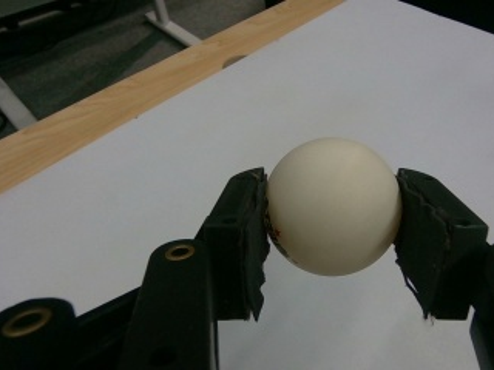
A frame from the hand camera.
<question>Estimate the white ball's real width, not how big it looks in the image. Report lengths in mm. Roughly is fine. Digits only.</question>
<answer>37</answer>
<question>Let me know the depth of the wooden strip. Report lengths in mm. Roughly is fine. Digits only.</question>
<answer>314</answer>
